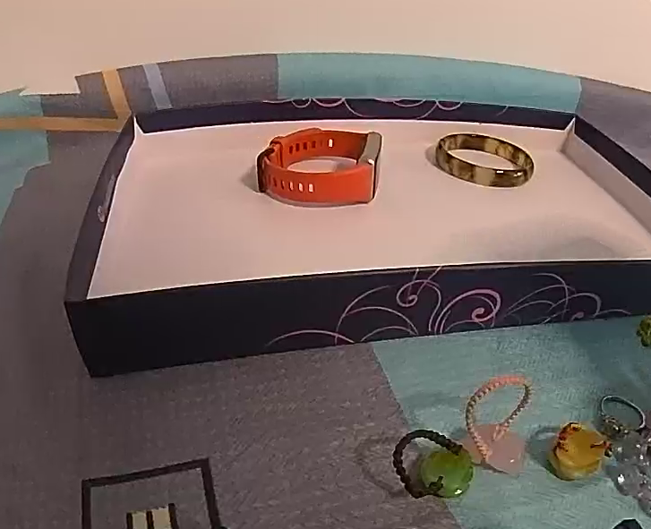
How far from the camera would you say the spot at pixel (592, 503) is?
13.7 cm

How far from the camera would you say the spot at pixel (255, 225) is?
25.5 cm

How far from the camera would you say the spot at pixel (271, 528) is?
13.2 cm

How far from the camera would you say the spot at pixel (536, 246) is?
25.5 cm

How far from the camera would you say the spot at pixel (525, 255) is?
24.8 cm

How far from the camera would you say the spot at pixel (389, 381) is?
17.9 cm

